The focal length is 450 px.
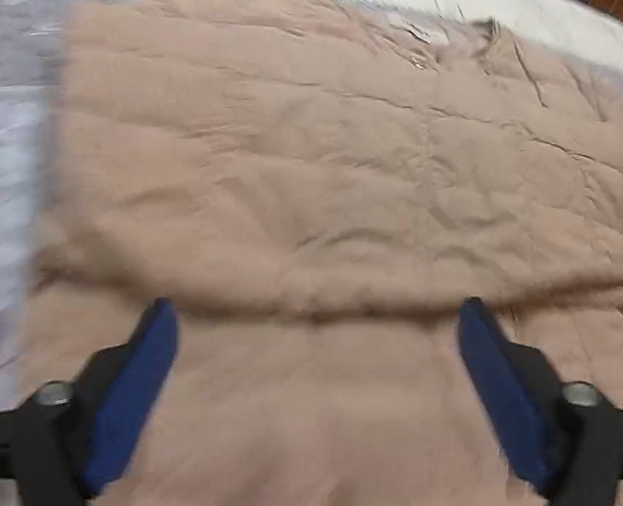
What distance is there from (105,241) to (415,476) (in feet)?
0.550

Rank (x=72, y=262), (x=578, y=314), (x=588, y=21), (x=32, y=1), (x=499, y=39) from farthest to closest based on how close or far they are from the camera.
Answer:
(x=588, y=21) → (x=499, y=39) → (x=32, y=1) → (x=578, y=314) → (x=72, y=262)

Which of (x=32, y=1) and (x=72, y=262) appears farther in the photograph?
(x=32, y=1)

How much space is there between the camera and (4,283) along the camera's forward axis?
0.590ft

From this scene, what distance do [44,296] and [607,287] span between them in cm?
31.0

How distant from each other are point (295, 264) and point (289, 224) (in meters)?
0.022

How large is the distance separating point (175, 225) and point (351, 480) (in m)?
0.134

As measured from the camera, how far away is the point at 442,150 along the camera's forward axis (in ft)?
0.868

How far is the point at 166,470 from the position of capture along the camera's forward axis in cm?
14.9

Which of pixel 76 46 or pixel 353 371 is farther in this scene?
pixel 76 46

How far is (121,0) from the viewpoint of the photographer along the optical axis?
29.7 centimetres

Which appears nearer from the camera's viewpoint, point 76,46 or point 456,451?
point 456,451

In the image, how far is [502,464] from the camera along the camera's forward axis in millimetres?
177

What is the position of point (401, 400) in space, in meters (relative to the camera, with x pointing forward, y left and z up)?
(0.185, -0.038, -0.065)

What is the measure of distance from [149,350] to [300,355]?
0.095 metres

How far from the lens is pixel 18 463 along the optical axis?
0.184 ft

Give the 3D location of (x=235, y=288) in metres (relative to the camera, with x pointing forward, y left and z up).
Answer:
(0.191, 0.033, -0.016)

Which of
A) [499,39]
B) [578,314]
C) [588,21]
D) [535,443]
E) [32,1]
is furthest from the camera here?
[588,21]

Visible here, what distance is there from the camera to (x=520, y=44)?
13.81 inches

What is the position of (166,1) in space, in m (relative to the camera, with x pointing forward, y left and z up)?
(0.281, 0.111, 0.185)

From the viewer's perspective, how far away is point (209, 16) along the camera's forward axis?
0.907ft

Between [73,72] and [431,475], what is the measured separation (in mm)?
282

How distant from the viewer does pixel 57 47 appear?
0.847 ft
